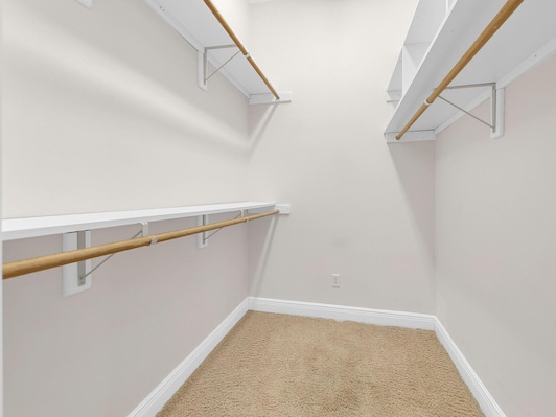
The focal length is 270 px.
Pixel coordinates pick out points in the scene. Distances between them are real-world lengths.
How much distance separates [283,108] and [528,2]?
1674mm

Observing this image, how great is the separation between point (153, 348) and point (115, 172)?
30.8 inches

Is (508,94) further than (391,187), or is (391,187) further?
(391,187)

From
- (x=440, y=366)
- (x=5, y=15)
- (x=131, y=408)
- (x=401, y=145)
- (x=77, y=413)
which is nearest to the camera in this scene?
(x=5, y=15)

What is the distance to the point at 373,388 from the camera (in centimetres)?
135

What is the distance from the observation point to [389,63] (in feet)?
6.42

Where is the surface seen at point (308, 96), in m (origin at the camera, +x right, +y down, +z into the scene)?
(0.26, -0.89, 2.15)

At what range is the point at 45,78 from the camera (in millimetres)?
835

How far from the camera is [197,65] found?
1529mm

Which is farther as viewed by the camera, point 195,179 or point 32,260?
point 195,179

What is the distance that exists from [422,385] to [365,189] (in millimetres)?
1276

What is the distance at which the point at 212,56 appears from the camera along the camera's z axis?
165 centimetres

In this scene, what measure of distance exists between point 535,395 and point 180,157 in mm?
1732

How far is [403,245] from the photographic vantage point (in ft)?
6.43

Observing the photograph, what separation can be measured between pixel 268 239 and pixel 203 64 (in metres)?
1.33

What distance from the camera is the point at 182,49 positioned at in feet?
4.64

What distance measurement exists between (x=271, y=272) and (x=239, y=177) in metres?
0.83

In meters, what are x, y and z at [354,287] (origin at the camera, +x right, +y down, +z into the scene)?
(0.62, 0.63, 2.08)

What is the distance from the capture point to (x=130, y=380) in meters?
1.12

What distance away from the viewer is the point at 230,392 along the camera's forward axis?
1358mm

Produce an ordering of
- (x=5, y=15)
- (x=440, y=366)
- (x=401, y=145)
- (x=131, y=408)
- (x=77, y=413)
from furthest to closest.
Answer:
1. (x=401, y=145)
2. (x=440, y=366)
3. (x=131, y=408)
4. (x=77, y=413)
5. (x=5, y=15)

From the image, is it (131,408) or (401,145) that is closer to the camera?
(131,408)

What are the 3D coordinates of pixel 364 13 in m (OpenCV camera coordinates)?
(0.66, -1.48, 2.01)
